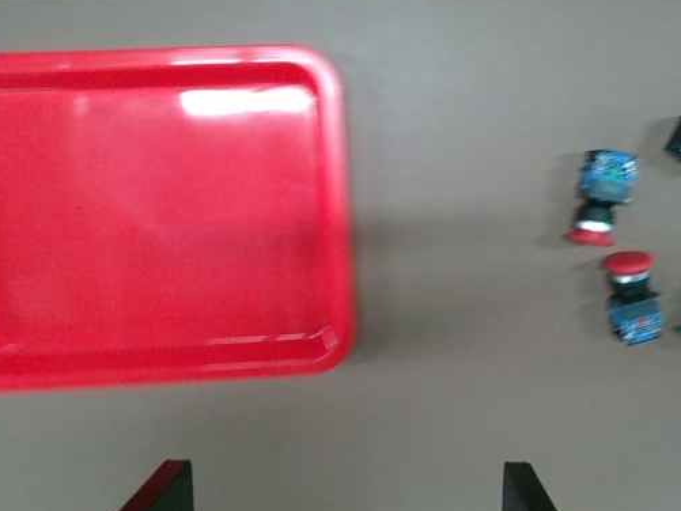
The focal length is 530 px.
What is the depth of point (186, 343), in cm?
46.3
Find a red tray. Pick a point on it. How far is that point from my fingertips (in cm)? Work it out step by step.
Where the fingertips would meet: pixel (349, 472), depth: about 16.4 cm
Red tray: pixel (147, 214), depth: about 43.6 cm
Ahead = object depth - fingertip depth = 43.6 - 16.4 = 27.2 cm
Right of the fingertips: about -18.5 cm
Down from the fingertips: about -11.2 cm
Straight-line distance = sqrt(ahead^2 + right^2 + down^2) = sqrt(27.2^2 + (-18.5)^2 + (-11.2)^2) = 34.7 cm
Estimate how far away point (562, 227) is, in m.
0.466
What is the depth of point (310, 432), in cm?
49.3
